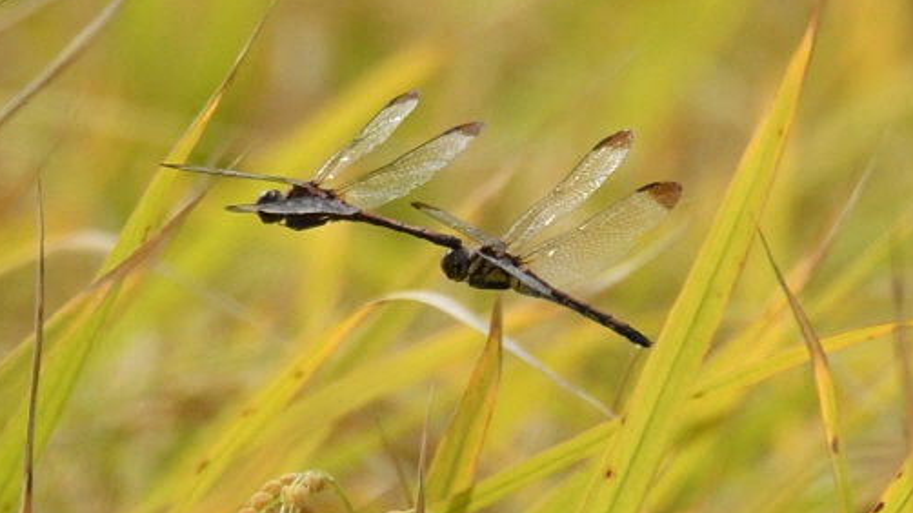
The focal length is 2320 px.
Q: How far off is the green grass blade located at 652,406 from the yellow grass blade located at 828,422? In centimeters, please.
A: 2.8 cm
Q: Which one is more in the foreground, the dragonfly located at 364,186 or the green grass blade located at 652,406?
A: the green grass blade
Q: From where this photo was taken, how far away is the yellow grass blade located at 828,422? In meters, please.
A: 0.362 m
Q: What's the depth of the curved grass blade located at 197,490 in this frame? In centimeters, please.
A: 40.6 cm
